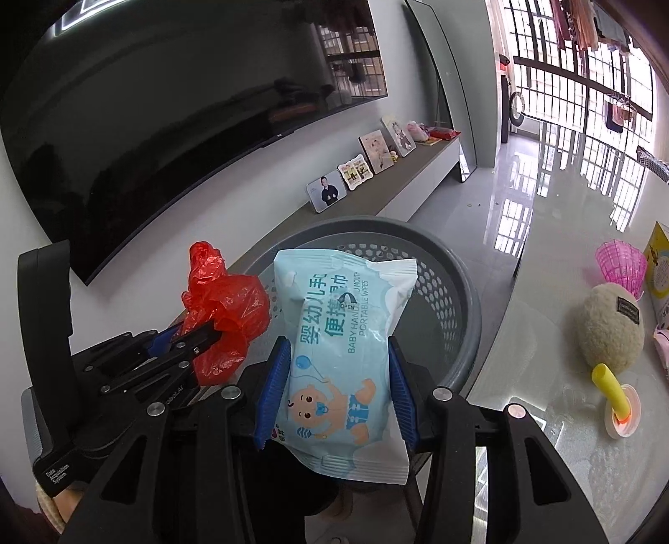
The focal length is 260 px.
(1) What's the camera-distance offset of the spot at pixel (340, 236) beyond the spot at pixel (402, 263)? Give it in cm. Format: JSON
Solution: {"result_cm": 19.3}
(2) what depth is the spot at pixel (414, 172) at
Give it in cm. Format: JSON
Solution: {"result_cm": 108.3}
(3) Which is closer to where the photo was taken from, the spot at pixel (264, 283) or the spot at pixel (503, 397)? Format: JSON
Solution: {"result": "spot at pixel (503, 397)"}
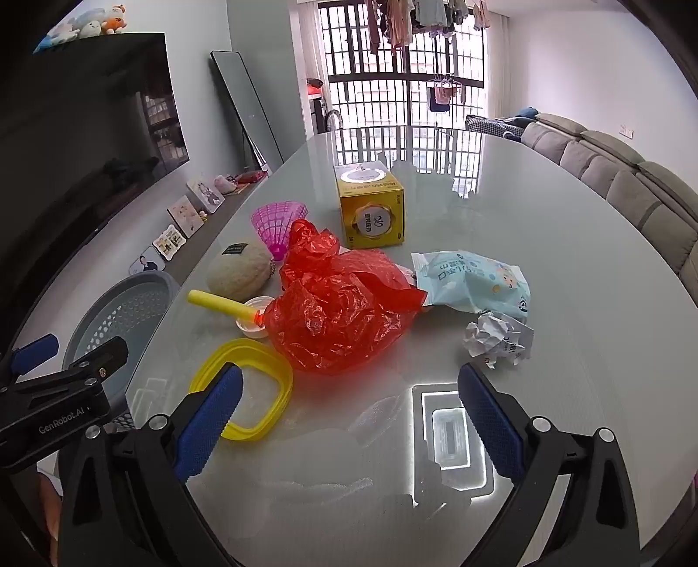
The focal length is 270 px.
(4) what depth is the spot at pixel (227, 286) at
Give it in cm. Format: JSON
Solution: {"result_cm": 22.1}
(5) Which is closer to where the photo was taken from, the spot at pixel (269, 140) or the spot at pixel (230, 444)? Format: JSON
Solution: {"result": "spot at pixel (230, 444)"}
